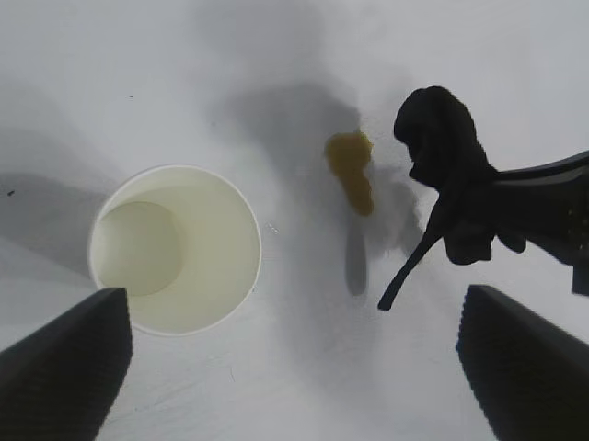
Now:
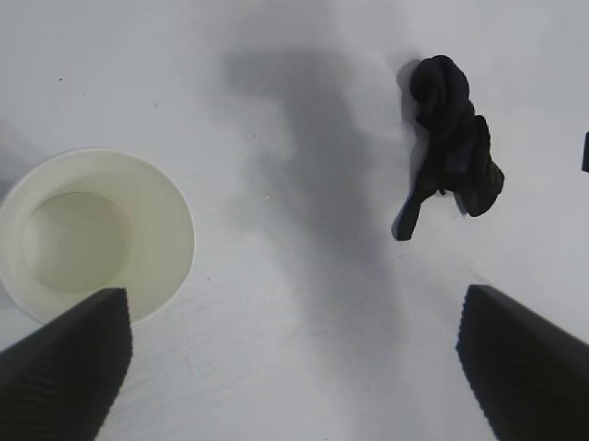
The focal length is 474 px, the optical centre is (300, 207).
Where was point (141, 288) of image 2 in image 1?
[202, 297]
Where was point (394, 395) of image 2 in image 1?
[419, 415]
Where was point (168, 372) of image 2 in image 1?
[213, 378]
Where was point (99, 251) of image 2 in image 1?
[158, 259]
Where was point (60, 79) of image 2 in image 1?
[133, 97]
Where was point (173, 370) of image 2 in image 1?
[217, 377]
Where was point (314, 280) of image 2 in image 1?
[350, 298]
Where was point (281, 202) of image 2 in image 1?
[323, 221]
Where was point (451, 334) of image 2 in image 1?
hidden
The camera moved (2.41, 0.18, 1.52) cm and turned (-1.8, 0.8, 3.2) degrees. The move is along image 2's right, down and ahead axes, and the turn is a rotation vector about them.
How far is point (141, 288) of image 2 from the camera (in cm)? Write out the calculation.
Match in image 1: (202, 297)
Lens distortion: small
Corrected for the turn = (202, 297) rotated by (1.8, -0.8, -3.2) degrees = (200, 287)
Disparity in x = 200 - 141 = 59 px
Pixels from centre = 200 - 300 = -100 px
Depth = (focal length × move right - pixels from centre × move ahead) / disparity = (474 × 2.41 - (-100) × 1.52) / 59 = (1142.34 - (-152)) / 59 = 1294.34 / 59 = 21.9 cm
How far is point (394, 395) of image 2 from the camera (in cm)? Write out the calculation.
Match in image 1: (419, 415)
Lens distortion: small
Corrected for the turn = (419, 415) rotated by (1.8, -0.8, -3.2) degrees = (421, 390)
Disparity in x = 421 - 394 = 27 px
Pixels from centre = 421 - 300 = 121 px
Depth = (focal length × move right - pixels from centre × move ahead) / disparity = (474 × 2.41 - 121 × 1.52) / 27 = (1142.34 - 183.92) / 27 = 958.42 / 27 = 35.5 cm
